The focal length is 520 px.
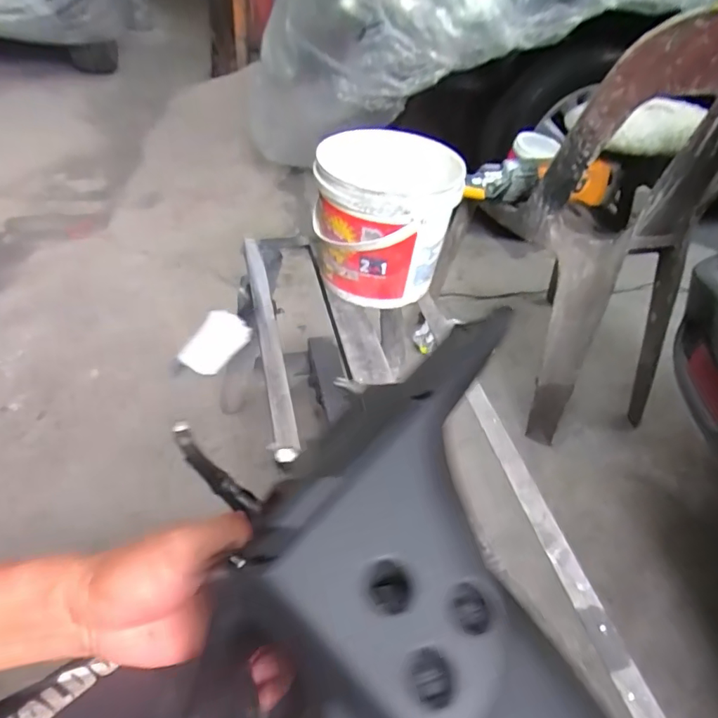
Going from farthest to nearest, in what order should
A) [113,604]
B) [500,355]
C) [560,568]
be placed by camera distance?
[500,355]
[560,568]
[113,604]

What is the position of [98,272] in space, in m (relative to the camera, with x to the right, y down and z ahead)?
(-0.766, -0.255, 1.538)

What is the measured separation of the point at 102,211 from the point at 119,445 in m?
1.24

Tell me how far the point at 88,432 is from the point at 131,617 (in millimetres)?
873

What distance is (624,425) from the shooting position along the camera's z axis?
110.3cm

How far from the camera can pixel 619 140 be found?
2.692 ft

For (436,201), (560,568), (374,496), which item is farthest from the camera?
(436,201)

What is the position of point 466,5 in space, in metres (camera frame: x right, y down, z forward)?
(0.249, -0.816, 1.205)

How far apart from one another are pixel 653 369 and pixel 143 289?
1.29 meters

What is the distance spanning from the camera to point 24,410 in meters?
1.05

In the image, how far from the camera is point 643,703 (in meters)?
0.41

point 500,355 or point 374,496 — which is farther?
point 500,355

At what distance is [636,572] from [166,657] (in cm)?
80.3

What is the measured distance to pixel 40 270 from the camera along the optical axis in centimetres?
152.9

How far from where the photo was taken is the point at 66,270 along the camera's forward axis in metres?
1.51

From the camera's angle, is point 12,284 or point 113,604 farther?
point 12,284

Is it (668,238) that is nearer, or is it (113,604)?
(113,604)

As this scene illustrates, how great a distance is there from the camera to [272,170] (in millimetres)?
1857

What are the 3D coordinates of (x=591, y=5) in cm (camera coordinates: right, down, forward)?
(54.0, -82.2, 121.5)

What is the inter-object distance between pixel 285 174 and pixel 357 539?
5.991ft

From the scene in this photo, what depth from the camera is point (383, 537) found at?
0.17m

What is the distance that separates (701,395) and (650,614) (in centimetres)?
37.5

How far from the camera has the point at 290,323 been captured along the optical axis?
1304mm
